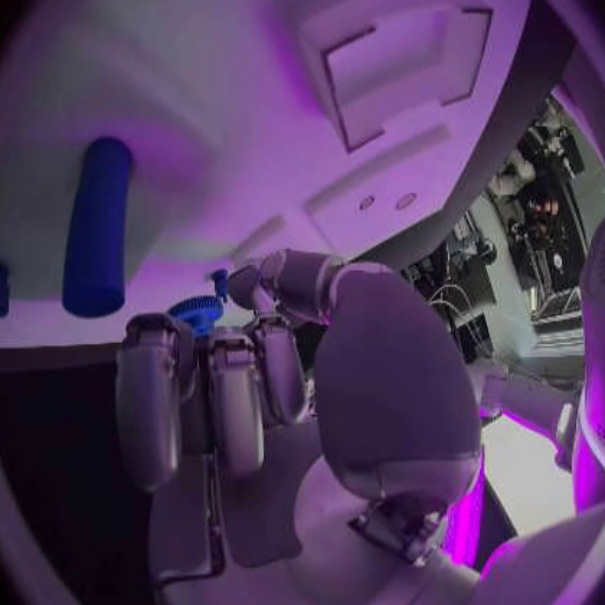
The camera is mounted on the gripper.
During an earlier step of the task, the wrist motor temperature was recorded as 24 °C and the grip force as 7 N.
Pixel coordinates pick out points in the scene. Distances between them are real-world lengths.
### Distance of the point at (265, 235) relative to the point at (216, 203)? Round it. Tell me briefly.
It comes to 4 cm.

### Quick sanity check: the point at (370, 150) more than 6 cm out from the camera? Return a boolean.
True

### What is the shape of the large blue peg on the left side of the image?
It is cylindrical.

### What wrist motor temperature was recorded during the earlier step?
24 °C

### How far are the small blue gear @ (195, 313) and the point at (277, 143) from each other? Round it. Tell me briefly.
It comes to 14 cm.

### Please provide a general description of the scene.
A robotic hand with jointed metallic fingers is seen close up, near a pale surface bathed in purple light. Blue parts, including a thick peg and a toothed piece, are visible near the surface and the fingers. Cluttered equipment and cables appear in the background on the right.

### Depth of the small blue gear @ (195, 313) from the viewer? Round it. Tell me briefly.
Looks like 17 cm.

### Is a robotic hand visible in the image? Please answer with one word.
Yes

